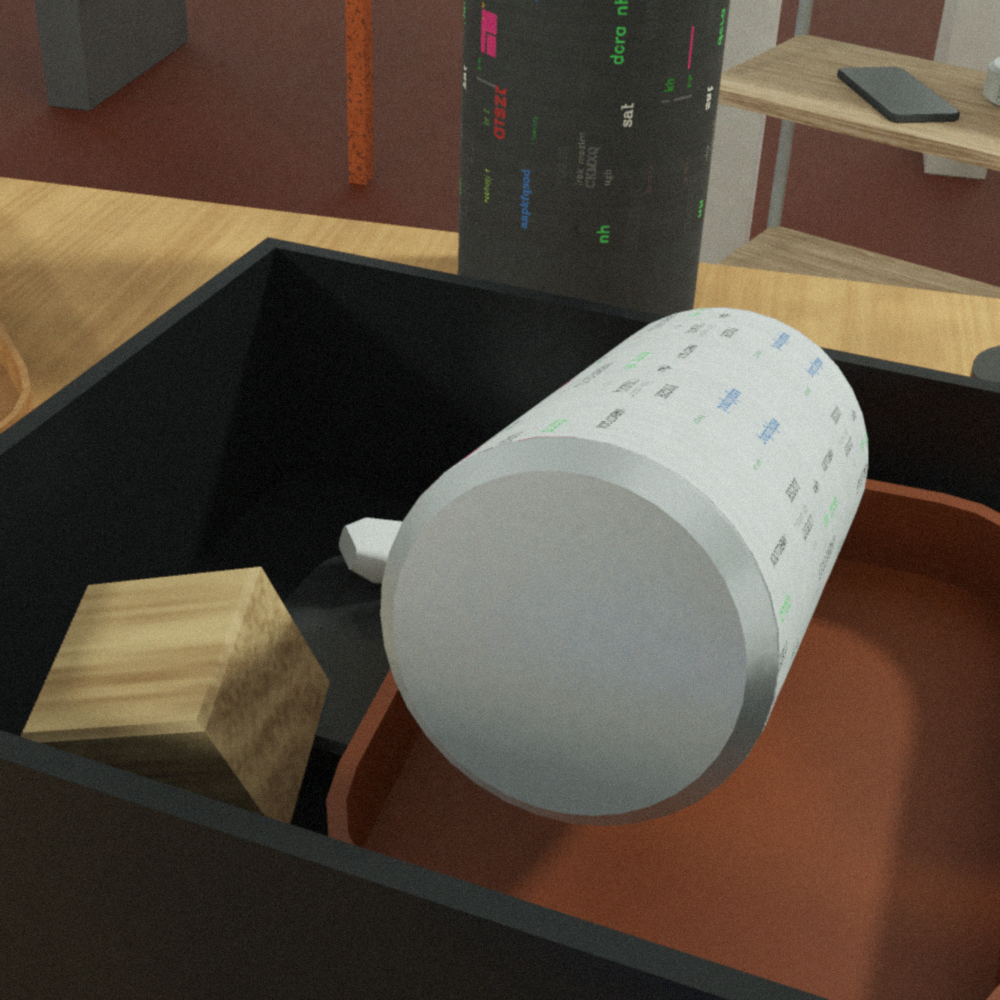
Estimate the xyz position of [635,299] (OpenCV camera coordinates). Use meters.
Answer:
(0.047, -0.069, 0.510)

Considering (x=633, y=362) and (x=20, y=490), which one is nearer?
(x=633, y=362)

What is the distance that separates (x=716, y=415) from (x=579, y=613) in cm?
4.6

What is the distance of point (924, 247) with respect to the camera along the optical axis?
2849 millimetres

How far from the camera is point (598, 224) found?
491mm

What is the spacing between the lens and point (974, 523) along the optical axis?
33.4 cm

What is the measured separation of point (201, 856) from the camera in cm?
22.9

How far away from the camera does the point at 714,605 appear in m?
0.221

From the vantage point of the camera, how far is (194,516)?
15.61 inches

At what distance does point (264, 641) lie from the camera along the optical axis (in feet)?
0.975

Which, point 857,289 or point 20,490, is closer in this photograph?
point 20,490

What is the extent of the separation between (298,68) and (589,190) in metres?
3.339

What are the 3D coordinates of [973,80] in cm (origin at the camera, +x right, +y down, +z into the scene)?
(47.5, -42.1, 149.0)

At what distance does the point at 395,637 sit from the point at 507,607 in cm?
2.1

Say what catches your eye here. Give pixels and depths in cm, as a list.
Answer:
- cube (188,688): 27.8 cm

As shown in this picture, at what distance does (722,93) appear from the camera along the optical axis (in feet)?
4.709

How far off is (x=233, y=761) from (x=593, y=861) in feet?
0.237

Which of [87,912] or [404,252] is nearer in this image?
[87,912]
